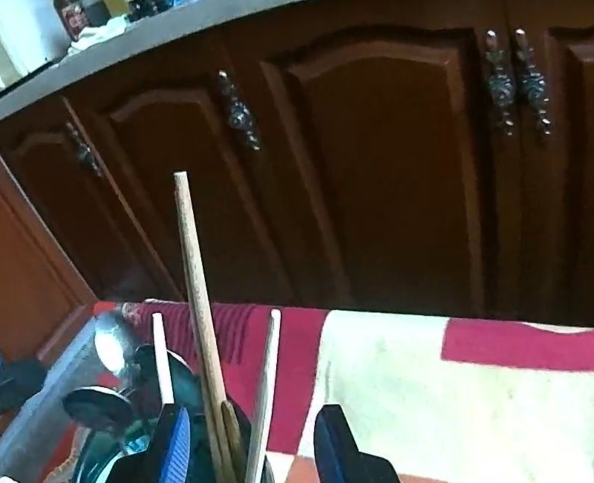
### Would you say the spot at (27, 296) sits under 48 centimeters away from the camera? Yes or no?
no

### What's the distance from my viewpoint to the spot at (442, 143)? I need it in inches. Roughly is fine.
24 inches

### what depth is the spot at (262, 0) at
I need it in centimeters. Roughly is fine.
55 centimeters

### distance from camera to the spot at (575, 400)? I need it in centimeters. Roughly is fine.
25 centimeters

